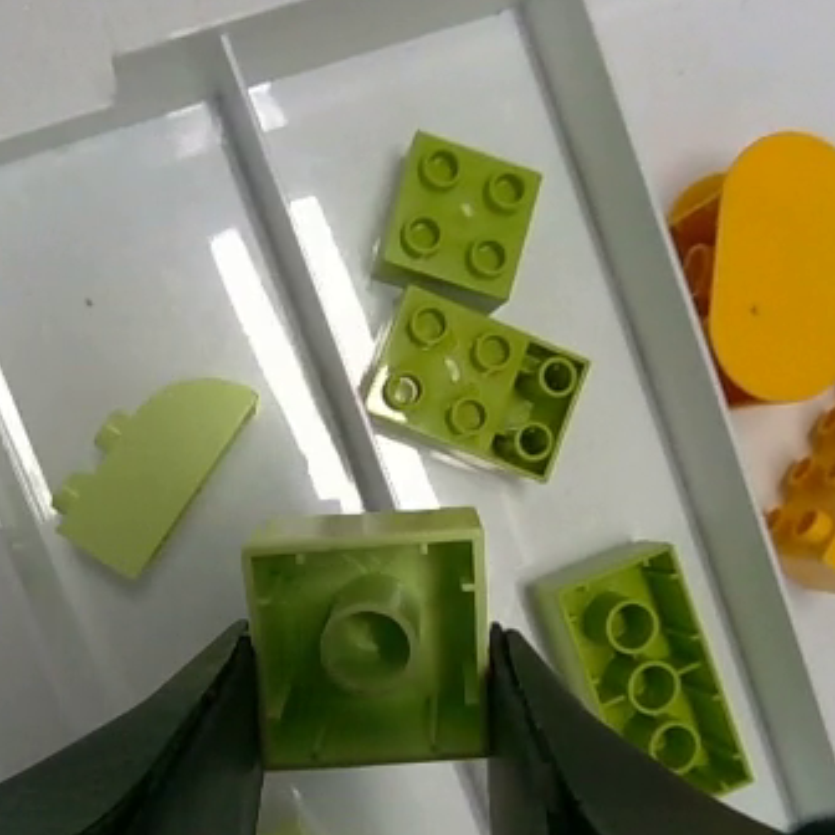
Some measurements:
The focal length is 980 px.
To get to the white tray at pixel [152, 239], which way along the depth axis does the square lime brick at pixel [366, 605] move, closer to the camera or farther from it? farther
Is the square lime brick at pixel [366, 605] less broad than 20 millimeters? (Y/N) N
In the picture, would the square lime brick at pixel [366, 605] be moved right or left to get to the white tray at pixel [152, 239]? left
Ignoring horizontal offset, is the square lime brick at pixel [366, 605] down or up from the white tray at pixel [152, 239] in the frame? down
